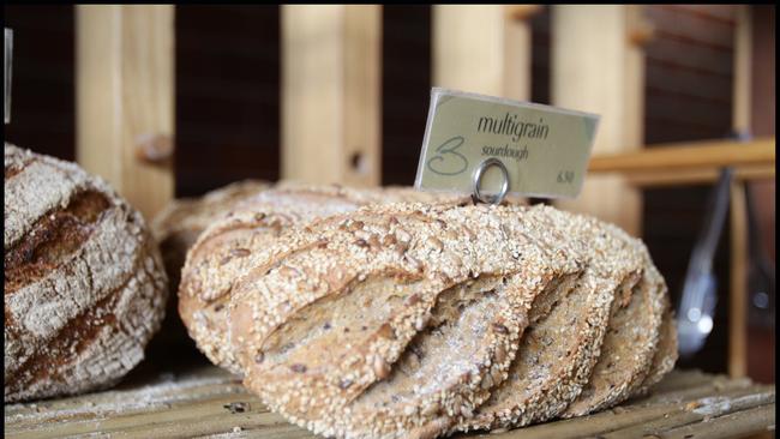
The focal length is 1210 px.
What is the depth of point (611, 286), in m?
0.638
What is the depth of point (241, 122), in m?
1.273
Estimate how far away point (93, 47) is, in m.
0.846
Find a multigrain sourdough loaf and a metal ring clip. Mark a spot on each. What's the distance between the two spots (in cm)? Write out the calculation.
Multigrain sourdough loaf: pixel (251, 240), depth ≈ 68.1 cm
Metal ring clip: pixel (479, 179), depth ≈ 65.3 cm
Gap across the image ≈ 13.1 cm
Depth gap = 68.1 − 65.3 = 2.8 cm
Total distance = √(gap across the image² + depth gap²) = √(13.1² + 2.8²) = 13.4 cm
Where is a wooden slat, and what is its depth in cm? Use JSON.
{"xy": [604, 94], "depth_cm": 106.7}
